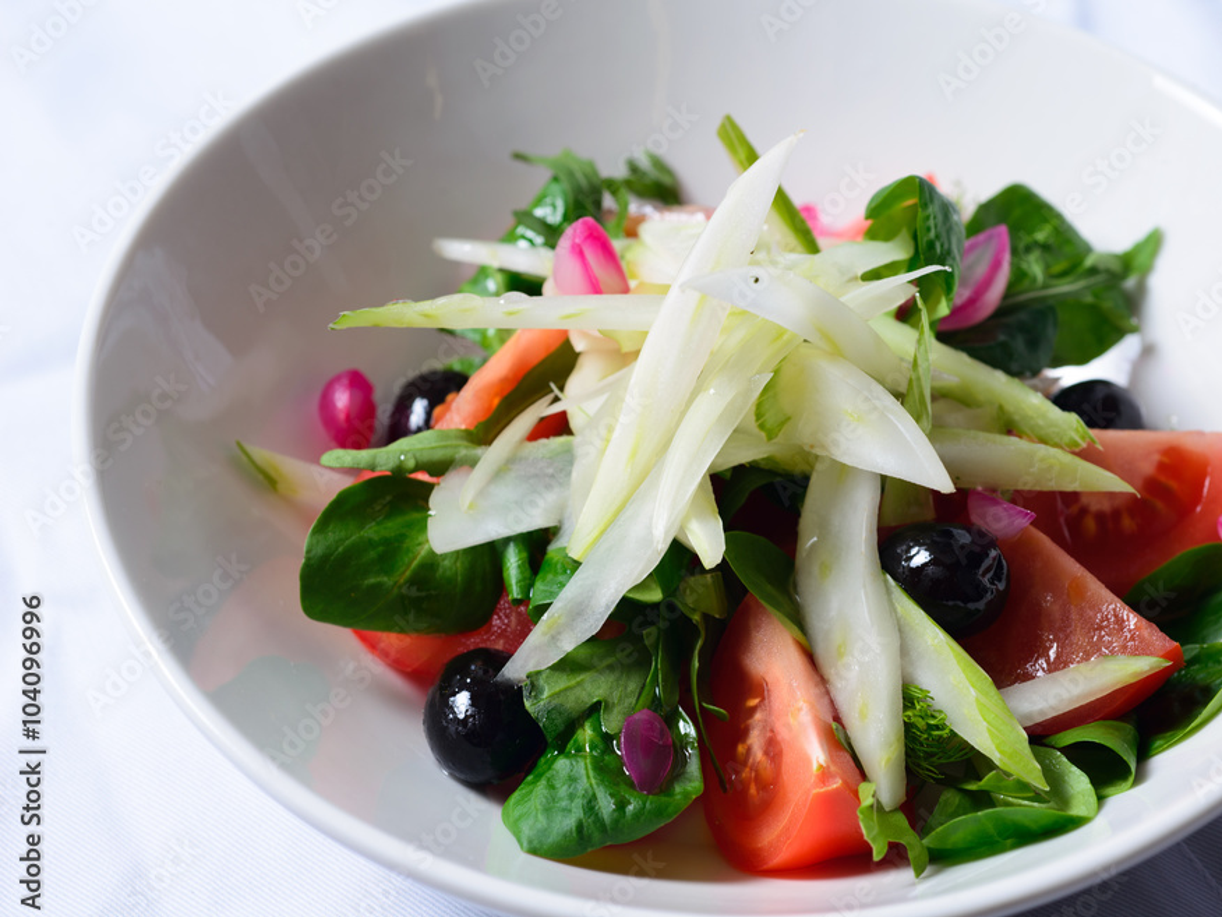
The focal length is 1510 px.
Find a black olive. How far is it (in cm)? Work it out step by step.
Pixel: (480, 720)
Edges: (459, 655), (500, 780)
Size in the image = sqrt((500 - 459)^2 + (780 - 655)^2) = 132 px
Real size ≈ 2.3 cm
Distance = focal length * real size / size in the image = 1510 * 2.3 / 132 = 26.3 cm
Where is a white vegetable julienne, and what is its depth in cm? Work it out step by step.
Pixel: (677, 351)
Edges: (581, 556), (790, 137)
Size in the image = sqrt((790 - 581)^2 + (556 - 137)^2) = 468 px
Real size ≈ 8.4 cm
Distance = focal length * real size / size in the image = 1510 * 8.4 / 468 = 27.1 cm
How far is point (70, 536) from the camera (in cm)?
36.3
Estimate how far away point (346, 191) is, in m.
0.34
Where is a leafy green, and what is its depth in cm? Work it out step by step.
Pixel: (392, 565)
Edges: (308, 536), (497, 600)
Size in the image = sqrt((497 - 308)^2 + (600 - 536)^2) = 200 px
Real size ≈ 3.7 cm
Distance = focal length * real size / size in the image = 1510 * 3.7 / 200 = 27.9 cm
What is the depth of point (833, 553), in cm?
27.3
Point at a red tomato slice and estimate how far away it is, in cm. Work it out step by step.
Pixel: (777, 754)
Edges: (747, 598), (797, 866)
Size in the image = sqrt((797 - 747)^2 + (866 - 598)^2) = 273 px
Real size ≈ 4.8 cm
Distance = focal length * real size / size in the image = 1510 * 4.8 / 273 = 26.5 cm
